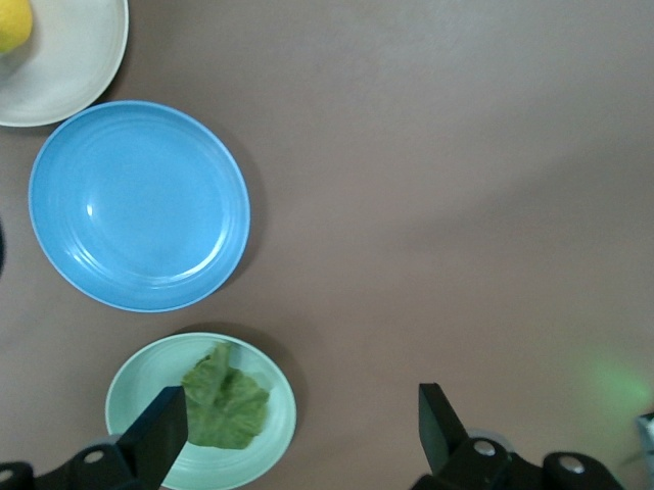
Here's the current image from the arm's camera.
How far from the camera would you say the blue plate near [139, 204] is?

approx. 384 mm

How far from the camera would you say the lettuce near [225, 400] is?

approx. 433 mm

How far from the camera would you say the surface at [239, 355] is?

approx. 427 mm

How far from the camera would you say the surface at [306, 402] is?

approx. 455 mm

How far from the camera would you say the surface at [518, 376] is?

approx. 469 mm

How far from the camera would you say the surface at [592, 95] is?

approx. 396 mm

